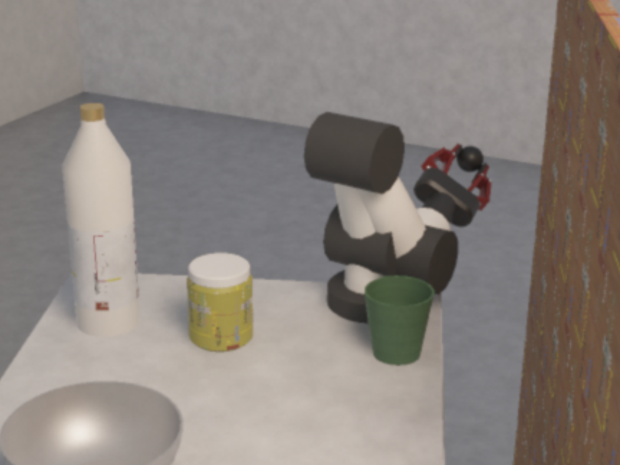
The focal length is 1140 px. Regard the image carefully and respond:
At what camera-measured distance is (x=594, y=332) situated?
109.3 centimetres

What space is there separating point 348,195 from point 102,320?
37.1 centimetres

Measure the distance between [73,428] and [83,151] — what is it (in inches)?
14.45

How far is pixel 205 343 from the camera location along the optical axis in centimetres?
149.1

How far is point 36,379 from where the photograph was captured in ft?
4.694

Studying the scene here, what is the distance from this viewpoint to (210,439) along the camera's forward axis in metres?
1.309

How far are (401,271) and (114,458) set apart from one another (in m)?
0.493

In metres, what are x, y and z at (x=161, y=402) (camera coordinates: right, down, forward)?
(-0.166, 0.190, 1.262)

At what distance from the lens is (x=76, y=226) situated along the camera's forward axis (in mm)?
1479

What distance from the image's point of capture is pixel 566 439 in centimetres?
124.6

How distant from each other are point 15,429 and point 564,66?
78.0 centimetres

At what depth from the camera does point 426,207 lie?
65.12 inches

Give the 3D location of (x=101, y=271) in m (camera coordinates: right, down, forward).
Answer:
(-0.276, 0.052, 1.497)

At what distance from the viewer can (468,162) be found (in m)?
1.797

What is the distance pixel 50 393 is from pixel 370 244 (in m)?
0.488

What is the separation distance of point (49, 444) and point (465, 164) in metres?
0.836

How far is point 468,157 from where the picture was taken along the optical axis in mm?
1795

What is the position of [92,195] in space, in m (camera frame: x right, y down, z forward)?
(-0.279, -0.047, 1.454)
